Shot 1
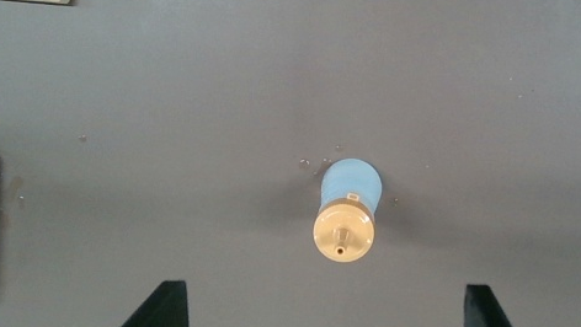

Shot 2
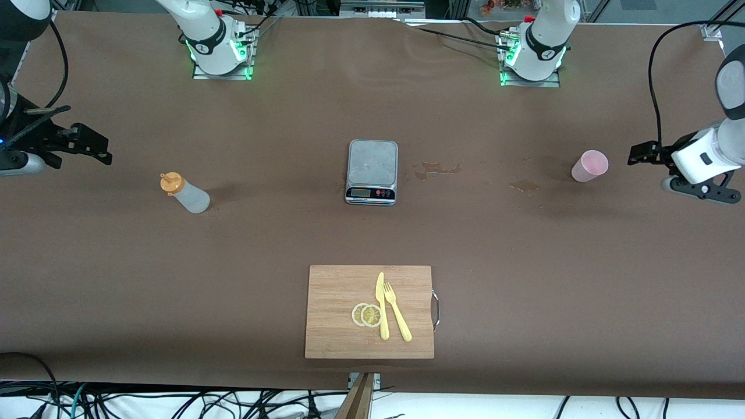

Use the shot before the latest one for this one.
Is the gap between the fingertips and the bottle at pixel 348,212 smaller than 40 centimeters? Yep.
